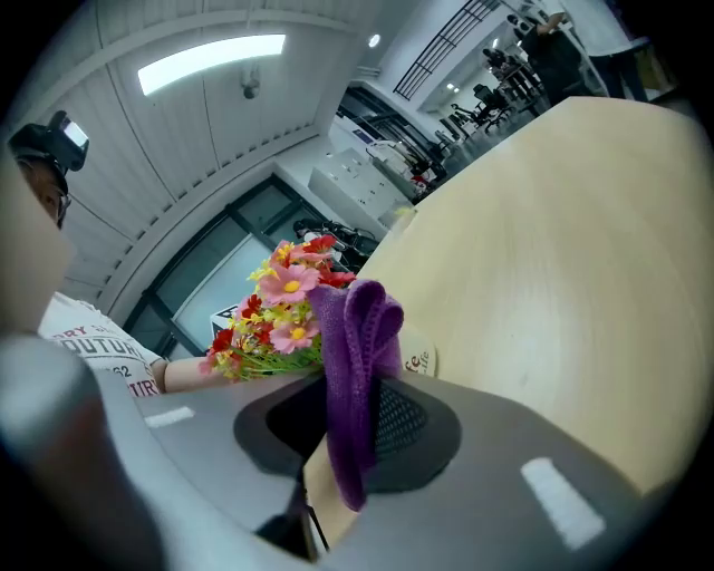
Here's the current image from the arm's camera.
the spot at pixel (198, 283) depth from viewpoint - 1.92 m
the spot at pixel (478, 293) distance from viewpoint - 0.18 m
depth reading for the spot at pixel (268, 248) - 2.34 m
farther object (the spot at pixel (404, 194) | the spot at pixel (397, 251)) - The spot at pixel (404, 194)
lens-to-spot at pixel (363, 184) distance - 2.23 m
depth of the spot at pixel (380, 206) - 2.27 m
